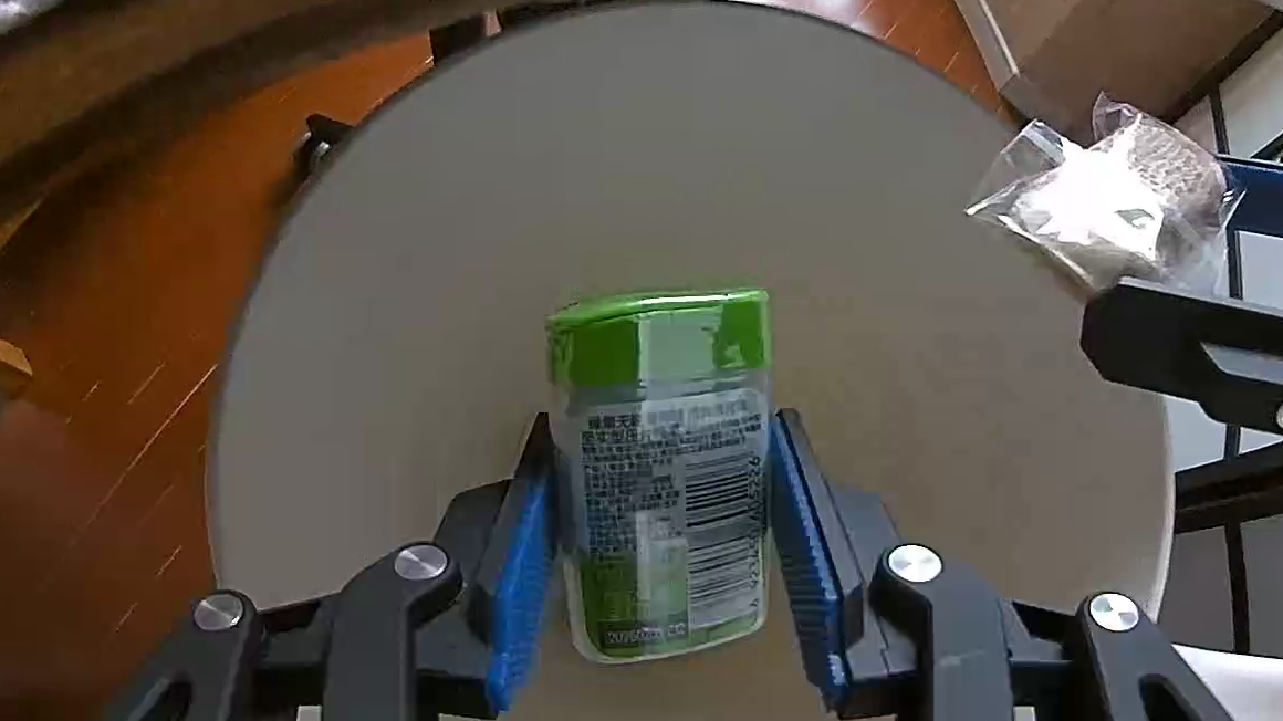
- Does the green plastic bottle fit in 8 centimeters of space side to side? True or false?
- True.
